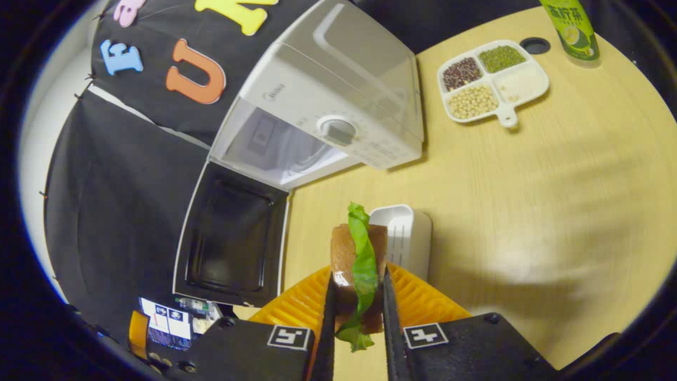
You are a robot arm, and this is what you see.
* **less depth (pixel (x=352, y=90) vs pixel (x=188, y=230)):** pixel (x=352, y=90)
* **pixel (x=283, y=113) distance to camera:** 24 cm
* **which farther pixel (x=244, y=267) vs pixel (x=410, y=62):** pixel (x=244, y=267)
* **sensor-to-pixel (x=299, y=247) distance:** 48 cm
* **measured depth of pixel (x=343, y=187):** 44 cm
* **pixel (x=299, y=247) / pixel (x=410, y=62) distance:** 49 cm
